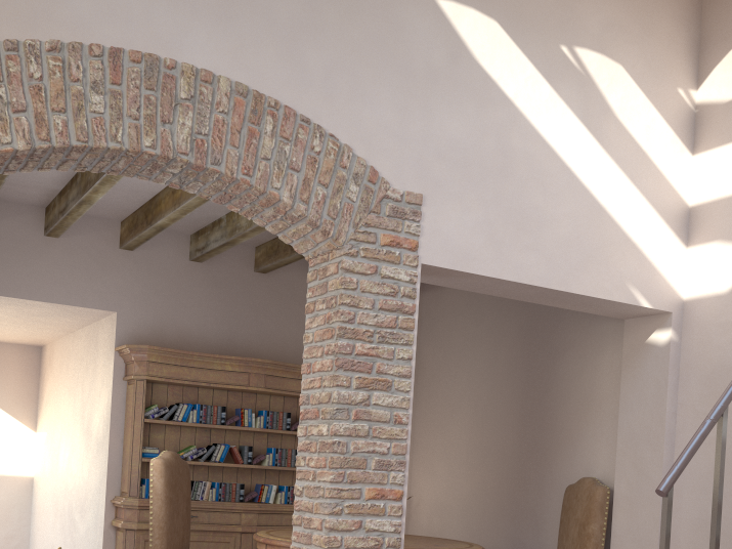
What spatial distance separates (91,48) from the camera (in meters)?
4.11

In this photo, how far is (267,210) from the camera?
4.61m

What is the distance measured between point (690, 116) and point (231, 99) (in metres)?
2.96

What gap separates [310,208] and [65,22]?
1278 mm

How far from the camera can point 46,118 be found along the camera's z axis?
3.97 meters

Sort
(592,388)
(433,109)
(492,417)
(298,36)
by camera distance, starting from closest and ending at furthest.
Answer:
(298,36) → (433,109) → (592,388) → (492,417)

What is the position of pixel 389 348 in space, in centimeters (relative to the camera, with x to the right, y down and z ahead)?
(12, 37, 461)

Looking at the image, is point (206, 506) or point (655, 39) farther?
point (206, 506)

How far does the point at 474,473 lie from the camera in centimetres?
717

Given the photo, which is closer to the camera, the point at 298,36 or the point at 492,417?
the point at 298,36

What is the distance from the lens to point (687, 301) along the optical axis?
18.6ft

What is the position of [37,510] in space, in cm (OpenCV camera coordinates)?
(-323, 228, 880)

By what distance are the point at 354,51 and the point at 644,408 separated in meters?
2.71

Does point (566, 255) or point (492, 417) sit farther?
point (492, 417)

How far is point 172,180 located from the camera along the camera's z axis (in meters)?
4.52

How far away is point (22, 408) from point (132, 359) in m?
3.18

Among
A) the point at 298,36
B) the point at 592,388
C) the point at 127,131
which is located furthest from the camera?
the point at 592,388

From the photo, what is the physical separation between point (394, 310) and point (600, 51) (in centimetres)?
205

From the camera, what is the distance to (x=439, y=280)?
5.15 m

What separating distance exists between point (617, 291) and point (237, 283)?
10.4ft

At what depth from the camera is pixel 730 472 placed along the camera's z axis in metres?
5.14

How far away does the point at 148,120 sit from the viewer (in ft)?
13.7

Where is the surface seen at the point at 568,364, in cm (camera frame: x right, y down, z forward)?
(141, 62, 648)
